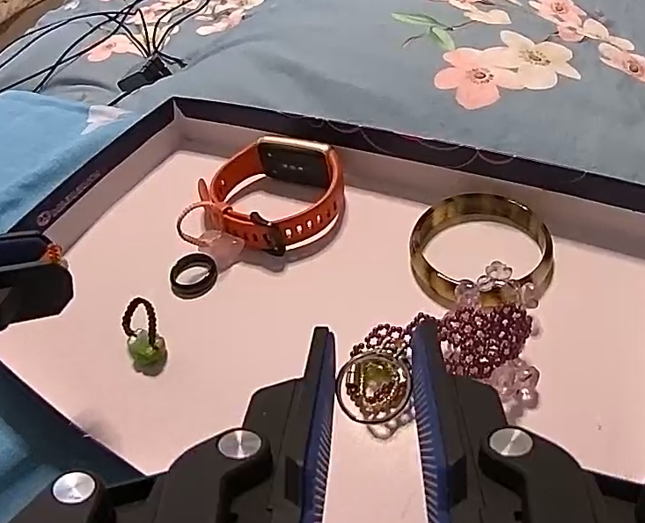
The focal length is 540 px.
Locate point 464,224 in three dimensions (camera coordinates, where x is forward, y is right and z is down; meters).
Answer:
(0.242, 0.065, -0.017)

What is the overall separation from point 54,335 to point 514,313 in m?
0.200

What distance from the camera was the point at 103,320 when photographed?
0.234m

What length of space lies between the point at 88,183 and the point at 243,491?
24.4 centimetres

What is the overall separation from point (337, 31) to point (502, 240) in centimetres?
37.3

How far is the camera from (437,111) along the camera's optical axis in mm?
432

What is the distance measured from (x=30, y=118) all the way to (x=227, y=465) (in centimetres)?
42.7

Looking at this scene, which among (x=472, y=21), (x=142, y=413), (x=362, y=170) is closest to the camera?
(x=142, y=413)

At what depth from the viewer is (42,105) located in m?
0.417

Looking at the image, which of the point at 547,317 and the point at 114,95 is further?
the point at 114,95

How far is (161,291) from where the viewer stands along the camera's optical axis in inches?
9.53

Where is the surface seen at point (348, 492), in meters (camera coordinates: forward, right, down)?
(0.166, 0.007, 0.076)

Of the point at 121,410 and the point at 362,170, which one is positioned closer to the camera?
the point at 121,410

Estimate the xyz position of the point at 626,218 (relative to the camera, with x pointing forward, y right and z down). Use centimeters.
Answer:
(21.1, 13.3, -1.7)

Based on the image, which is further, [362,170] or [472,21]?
[472,21]

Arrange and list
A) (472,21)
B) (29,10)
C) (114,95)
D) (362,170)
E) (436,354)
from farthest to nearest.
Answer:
(29,10) > (114,95) > (472,21) > (362,170) > (436,354)

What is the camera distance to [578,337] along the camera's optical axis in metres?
0.191

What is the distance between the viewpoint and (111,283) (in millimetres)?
251

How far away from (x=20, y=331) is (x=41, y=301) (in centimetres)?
10.4

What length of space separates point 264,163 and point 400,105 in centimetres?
20.7

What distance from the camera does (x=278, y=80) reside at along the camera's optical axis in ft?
1.632

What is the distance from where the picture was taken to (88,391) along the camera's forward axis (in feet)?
0.679

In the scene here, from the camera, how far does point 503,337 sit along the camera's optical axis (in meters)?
0.178
